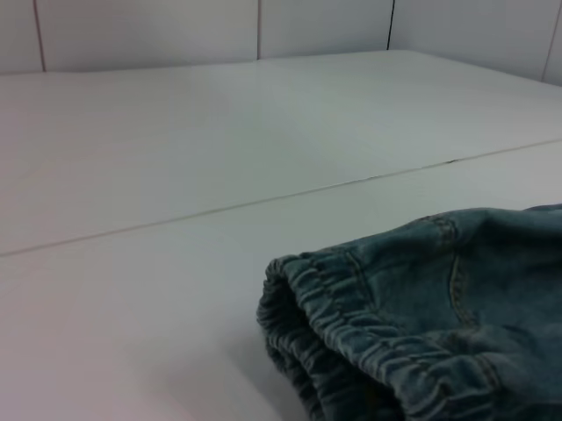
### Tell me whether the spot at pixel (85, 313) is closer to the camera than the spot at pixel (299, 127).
yes

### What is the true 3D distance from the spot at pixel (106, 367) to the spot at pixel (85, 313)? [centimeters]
5.0

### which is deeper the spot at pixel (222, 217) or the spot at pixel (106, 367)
spot at pixel (222, 217)

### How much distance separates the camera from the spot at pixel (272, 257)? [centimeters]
38.2

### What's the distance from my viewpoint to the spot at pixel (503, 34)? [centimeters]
107.3

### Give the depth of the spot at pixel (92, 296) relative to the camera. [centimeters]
33.2

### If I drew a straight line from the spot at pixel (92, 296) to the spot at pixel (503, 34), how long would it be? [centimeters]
101.6

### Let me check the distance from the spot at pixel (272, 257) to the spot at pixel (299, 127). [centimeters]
31.3

